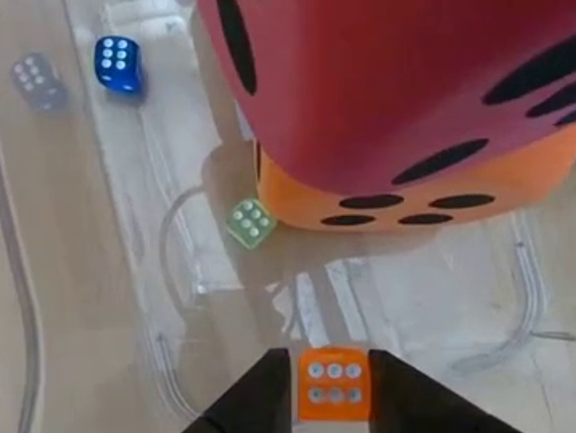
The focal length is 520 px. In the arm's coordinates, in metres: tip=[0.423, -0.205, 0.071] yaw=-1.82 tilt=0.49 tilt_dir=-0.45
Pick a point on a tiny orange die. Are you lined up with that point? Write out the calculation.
Tiny orange die: at (335, 385)
Going straight down, the gripper lands at: (337, 372)
Error right in the image ≈ -0.003 m
Error up in the image ≈ -0.002 m
Image right, in the arm's axes = (cos(yaw), sin(yaw)) = (cos(-1.82), sin(-1.82)) = (-0.247, -0.969)
Image up, in the arm's axes = (-sin(yaw), cos(yaw)) = (0.969, -0.247)
Move = error right * image right + error up * image up = -0.003 * (-0.247, -0.969) + (-0.002) * (0.969, -0.247) = (-0.001, 0.003) m
Goal = tip + move = (0.423, -0.205) + (-0.001, 0.003) = (0.422, -0.202) m
Distance to move = sqrt((-0.001)^2 + 0.003^2) = 0.003 m
Lined up (within 0.02 m)? 0.003 < 0.02, so yes
